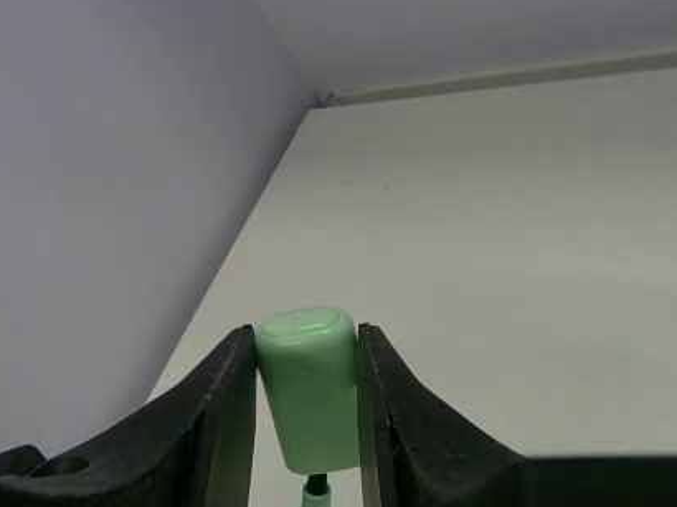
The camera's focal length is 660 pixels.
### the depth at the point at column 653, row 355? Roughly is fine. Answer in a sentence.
From where the picture was taken, the point at column 653, row 355 is about 44 cm away.

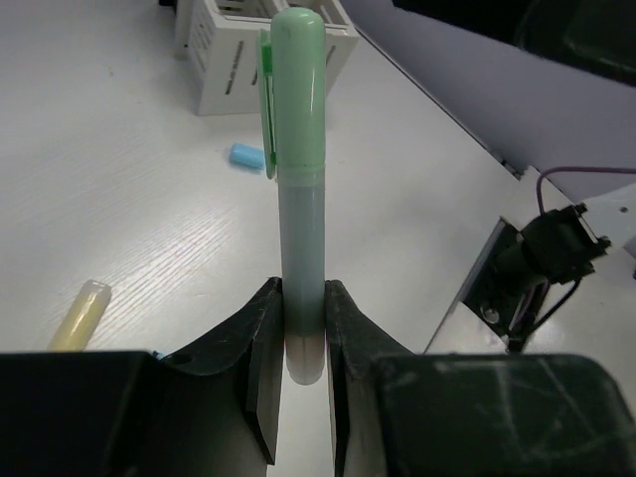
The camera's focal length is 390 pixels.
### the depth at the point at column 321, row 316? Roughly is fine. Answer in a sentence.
From where the picture was taken, the point at column 321, row 316 is about 10 cm away.

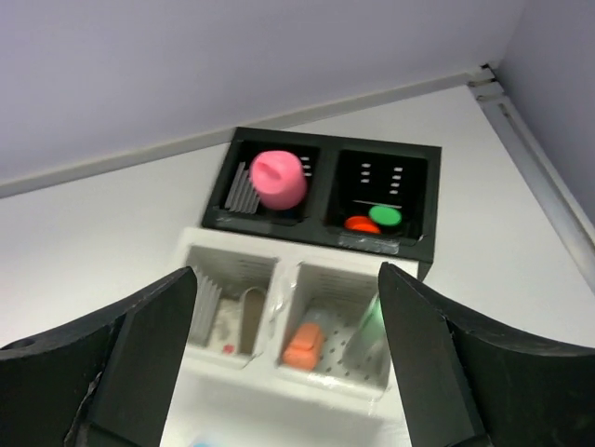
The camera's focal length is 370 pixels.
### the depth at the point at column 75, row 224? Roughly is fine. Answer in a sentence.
From where the picture was taken, the point at column 75, row 224 is about 47 cm away.

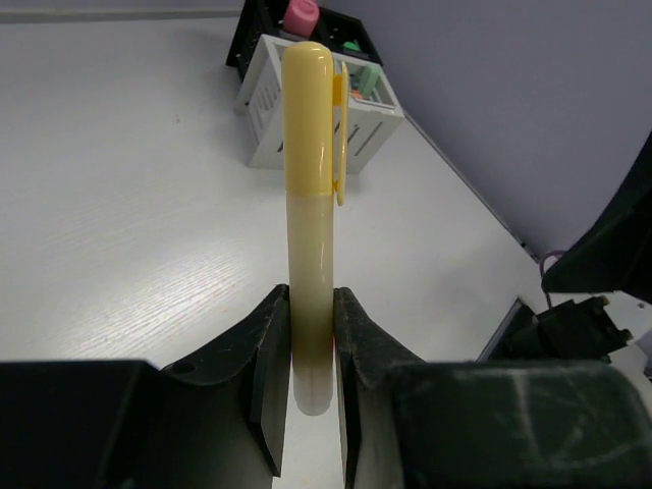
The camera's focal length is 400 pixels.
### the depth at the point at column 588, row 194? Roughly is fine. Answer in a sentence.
From where the picture was taken, the point at column 588, row 194 is about 72 cm away.

